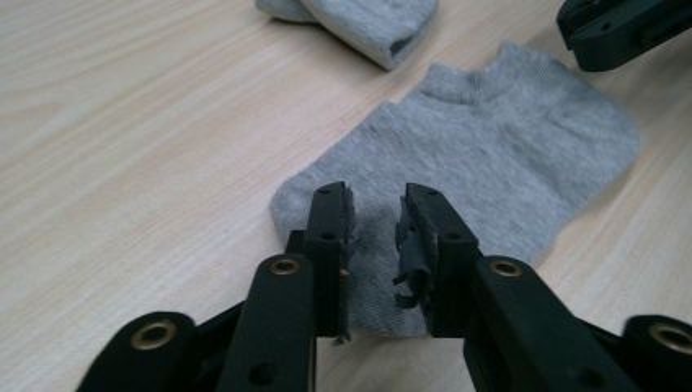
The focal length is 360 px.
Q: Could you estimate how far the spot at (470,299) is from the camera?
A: around 0.073 m
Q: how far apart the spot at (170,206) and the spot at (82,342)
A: around 0.048 m
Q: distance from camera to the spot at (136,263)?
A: around 0.116 m
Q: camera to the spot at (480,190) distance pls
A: around 0.131 m
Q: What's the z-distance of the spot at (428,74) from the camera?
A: around 0.159 m
